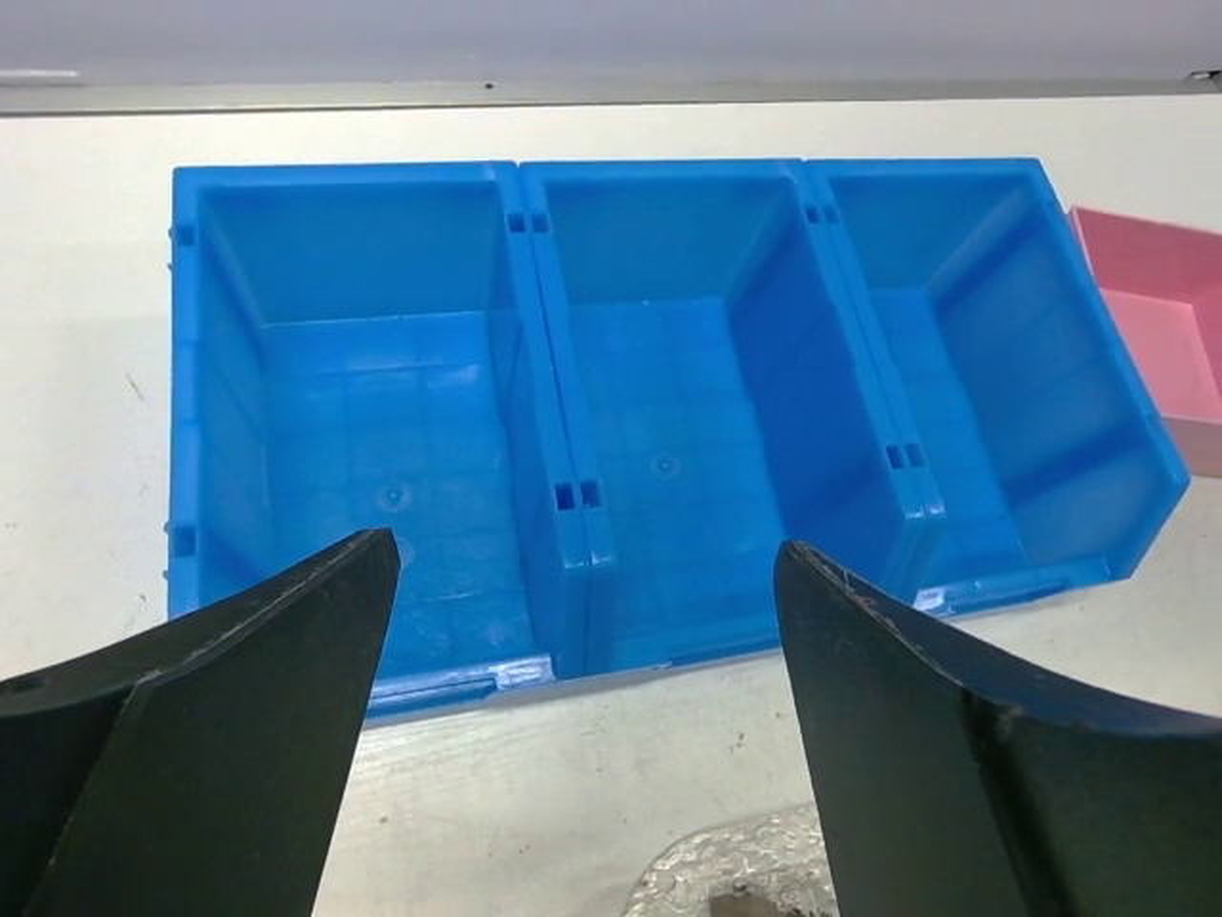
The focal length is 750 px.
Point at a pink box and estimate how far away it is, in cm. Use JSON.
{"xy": [1156, 268], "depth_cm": 52.9}
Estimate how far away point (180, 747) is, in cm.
7.7
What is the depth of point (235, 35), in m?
0.478
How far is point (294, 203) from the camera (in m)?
0.349
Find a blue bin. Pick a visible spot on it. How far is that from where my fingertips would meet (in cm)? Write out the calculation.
Where the fingertips would meet: at (581, 553), depth ≈ 14.9 cm
Blue bin: at (1054, 469), depth ≈ 42.8 cm
Ahead = object depth − fingertip depth = 42.8 − 14.9 = 27.9 cm
Right of the fingertips ≈ 26.2 cm
Down from the fingertips ≈ -1.6 cm
Total distance = √(ahead² + right² + down²) = √(27.9² + 26.2² + (-1.6)²) = 38.3 cm
